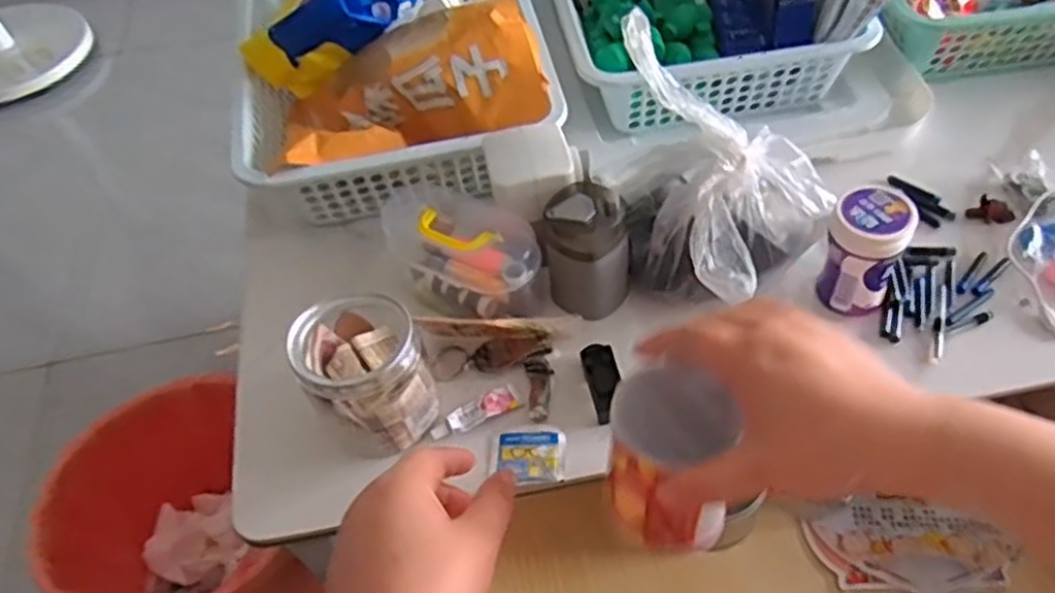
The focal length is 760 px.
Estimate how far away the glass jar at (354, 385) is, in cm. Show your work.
Edge pixels: (343, 297), (397, 453)
Physical size ≈ 10.7 cm
Size in pixels = √((397 - 343)² + (453 - 297)²) = 165 px
Distance from the camera = focal length · physical size / size in pixels = 760 · 10.7 / 165 = 49.3 cm
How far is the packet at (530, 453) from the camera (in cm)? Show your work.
Edge pixels: (495, 457), (564, 456)
Physical size ≈ 4.6 cm
Size in pixels = √((564 - 495)² + (457 - 456)²) = 69 px
Distance from the camera = focal length · physical size / size in pixels = 760 · 4.6 / 69 = 50.7 cm
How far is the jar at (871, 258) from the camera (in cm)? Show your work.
Edge pixels: (892, 187), (834, 313)
Physical size ≈ 9.7 cm
Size in pixels = √((892 - 834)² + (313 - 187)²) = 139 px
Distance from the camera = focal length · physical size / size in pixels = 760 · 9.7 / 139 = 53.0 cm
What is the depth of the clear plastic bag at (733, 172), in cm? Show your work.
Edge pixels: (638, 7), (668, 294)
Physical size ≈ 19.9 cm
Size in pixels = √((668 - 638)² + (294 - 7)²) = 289 px
Distance from the camera = focal length · physical size / size in pixels = 760 · 19.9 / 289 = 52.3 cm
